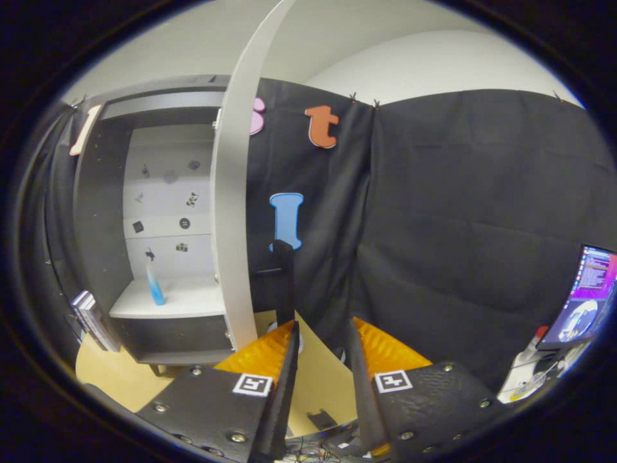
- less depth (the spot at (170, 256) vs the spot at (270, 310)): the spot at (170, 256)
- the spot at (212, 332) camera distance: 58.4 cm
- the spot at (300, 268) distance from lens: 113.1 cm
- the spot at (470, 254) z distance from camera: 60.4 cm
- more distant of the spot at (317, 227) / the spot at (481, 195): the spot at (317, 227)
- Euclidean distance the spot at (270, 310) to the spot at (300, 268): 32.6 cm
